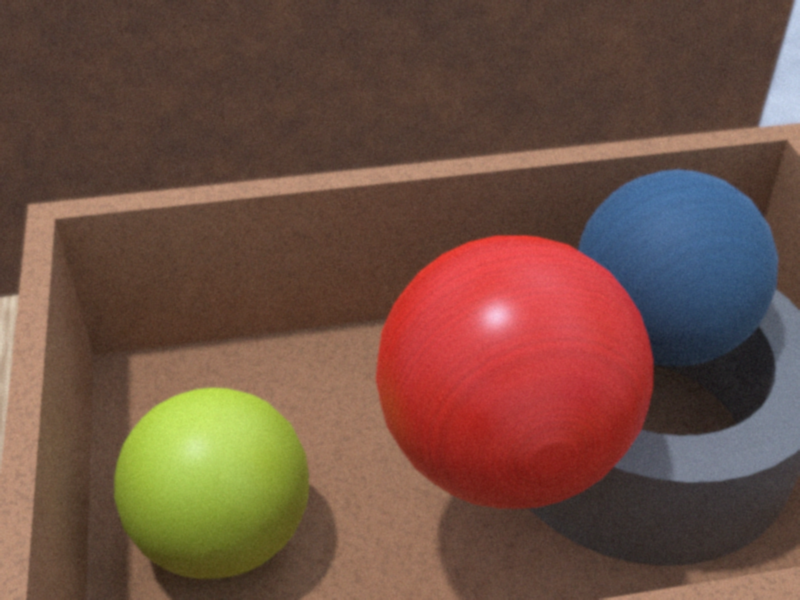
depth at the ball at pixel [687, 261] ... 13 in.
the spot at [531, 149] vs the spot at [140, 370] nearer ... The spot at [140, 370].
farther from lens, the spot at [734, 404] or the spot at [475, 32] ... The spot at [475, 32].
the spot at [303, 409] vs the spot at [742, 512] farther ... The spot at [303, 409].
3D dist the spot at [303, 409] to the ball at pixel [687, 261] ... 6 in.
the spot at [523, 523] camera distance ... 15 in.
